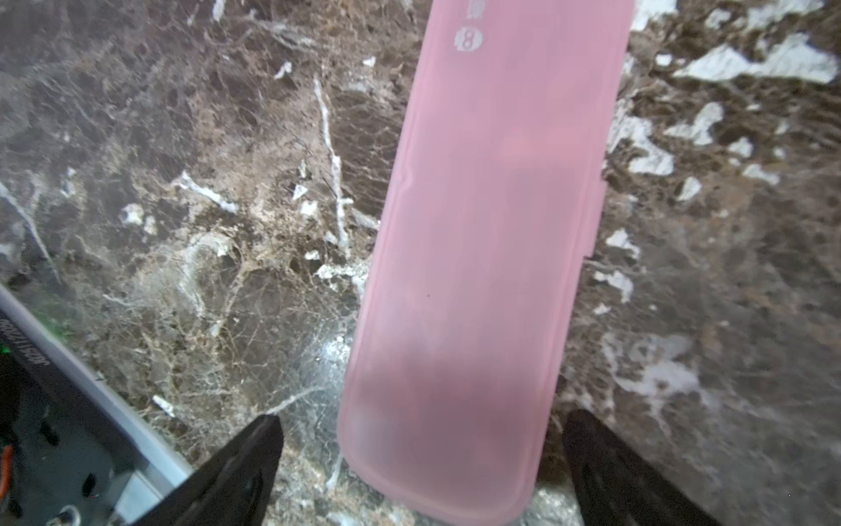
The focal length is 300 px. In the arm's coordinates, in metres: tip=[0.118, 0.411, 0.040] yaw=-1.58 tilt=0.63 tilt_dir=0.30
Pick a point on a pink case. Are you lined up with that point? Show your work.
Pink case: pixel (492, 214)
Going straight down, the gripper lands at: (432, 405)
Error right in the picture ~ 0.025 m
Error up in the picture ~ 0.073 m
Picture right, in the arm's axes = (cos(yaw), sin(yaw)) = (cos(-1.58), sin(-1.58)) = (-0.009, -1.000)
Picture up, in the arm's axes = (-sin(yaw), cos(yaw)) = (1.000, -0.009)
Move = error right * picture right + error up * picture up = 0.025 * (-0.009, -1.000) + 0.073 * (1.000, -0.009) = (0.073, -0.026) m
Goal = tip + move = (0.118, 0.411) + (0.073, -0.026) = (0.191, 0.385) m
Distance to move = sqrt(0.073**2 + (-0.026)**2) = 0.077 m
Lined up (within 0.02 m)? 0.077 >= 0.02, so no
